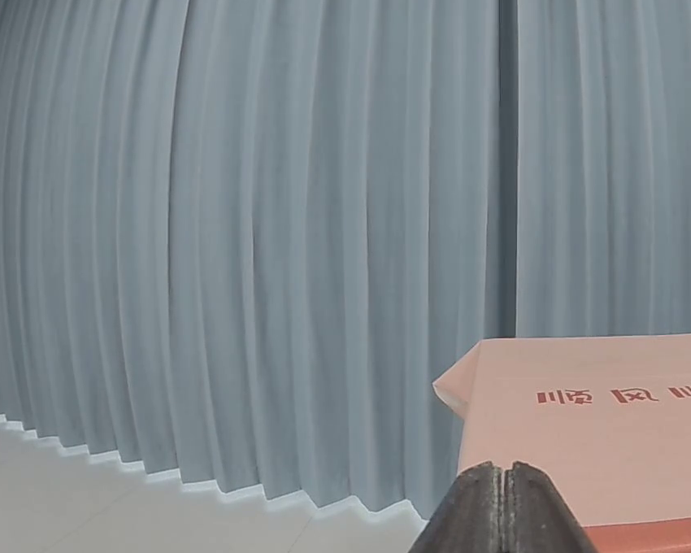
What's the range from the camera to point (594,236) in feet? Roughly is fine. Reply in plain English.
From the look of it, point (594,236) is 4 feet from the camera.
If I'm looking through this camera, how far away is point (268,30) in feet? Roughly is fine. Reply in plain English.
Point (268,30) appears at a camera distance of 5 feet.
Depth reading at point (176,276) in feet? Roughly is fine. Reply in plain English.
The z-distance from the camera to point (176,276) is 5 feet.
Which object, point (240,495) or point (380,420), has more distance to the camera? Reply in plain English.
Between point (240,495) and point (380,420), the object deeper in the scene is point (240,495).
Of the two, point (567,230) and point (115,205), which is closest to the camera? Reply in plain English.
Of point (567,230) and point (115,205), the shallower in depth is point (567,230).
